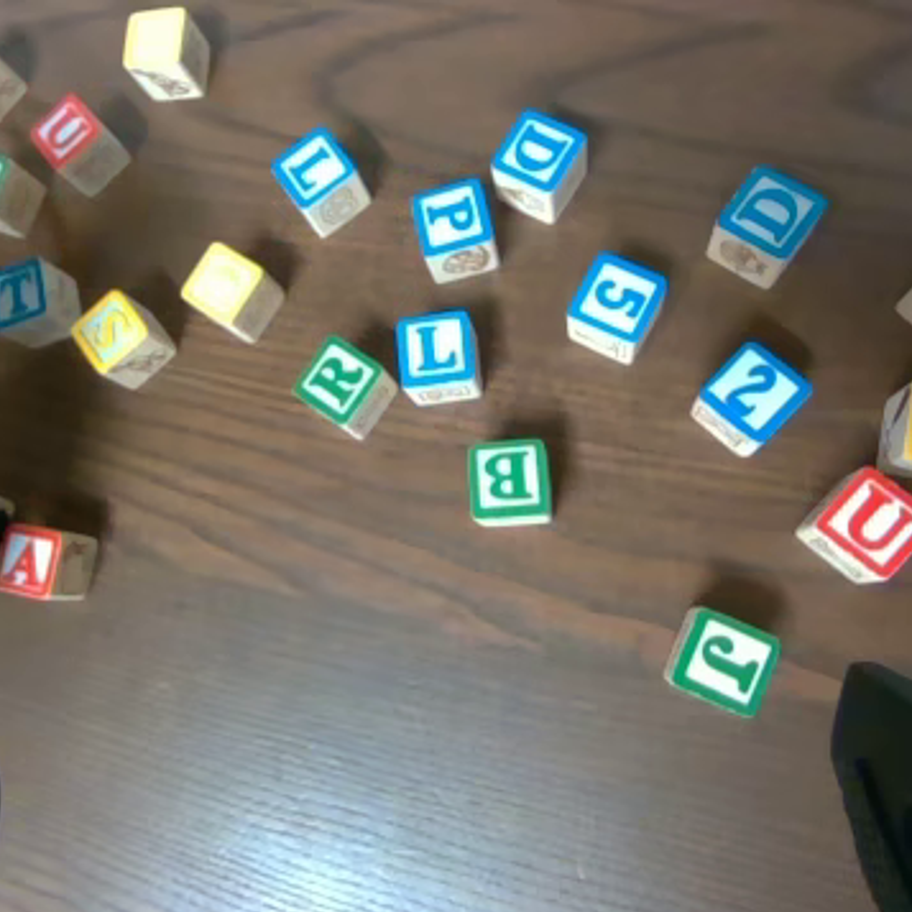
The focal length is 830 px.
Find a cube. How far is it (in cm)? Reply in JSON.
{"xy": [754, 394], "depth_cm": 30.7}
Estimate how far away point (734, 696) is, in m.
0.291
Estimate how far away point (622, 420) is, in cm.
34.7
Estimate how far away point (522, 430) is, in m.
0.356
